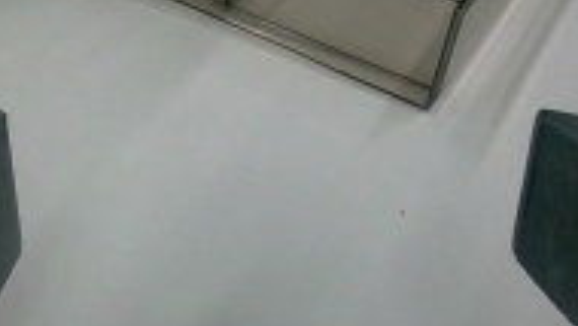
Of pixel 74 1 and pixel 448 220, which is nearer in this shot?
pixel 448 220

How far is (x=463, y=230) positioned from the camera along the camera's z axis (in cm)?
14.5

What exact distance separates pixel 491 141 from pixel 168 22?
95mm

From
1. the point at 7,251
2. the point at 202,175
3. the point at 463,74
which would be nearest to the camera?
the point at 7,251

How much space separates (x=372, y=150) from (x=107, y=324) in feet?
0.239

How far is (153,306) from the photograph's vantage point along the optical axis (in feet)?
0.424

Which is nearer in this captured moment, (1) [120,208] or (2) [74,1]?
(1) [120,208]

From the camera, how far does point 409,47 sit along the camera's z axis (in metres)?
0.168

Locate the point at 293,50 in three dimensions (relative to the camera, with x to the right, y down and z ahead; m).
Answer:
(0.001, -0.031, 0.183)

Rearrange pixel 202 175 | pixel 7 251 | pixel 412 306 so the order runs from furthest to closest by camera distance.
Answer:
pixel 202 175 → pixel 412 306 → pixel 7 251

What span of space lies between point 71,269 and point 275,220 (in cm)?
4.4

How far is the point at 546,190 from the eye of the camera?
92mm

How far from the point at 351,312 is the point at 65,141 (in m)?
0.080

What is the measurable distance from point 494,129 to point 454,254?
0.040 m

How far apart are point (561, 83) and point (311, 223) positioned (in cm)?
8.1

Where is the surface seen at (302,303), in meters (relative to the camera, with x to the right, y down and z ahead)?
(0.002, 0.028, 0.131)

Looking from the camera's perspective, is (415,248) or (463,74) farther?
(463,74)

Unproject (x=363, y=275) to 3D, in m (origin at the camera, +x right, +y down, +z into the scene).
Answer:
(0.015, 0.023, 0.136)

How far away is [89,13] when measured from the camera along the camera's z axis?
19.3cm

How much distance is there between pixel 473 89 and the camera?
0.574 ft

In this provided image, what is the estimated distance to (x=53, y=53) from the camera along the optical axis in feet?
0.592

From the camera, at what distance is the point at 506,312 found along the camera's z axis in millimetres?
132

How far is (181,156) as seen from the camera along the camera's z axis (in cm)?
15.6
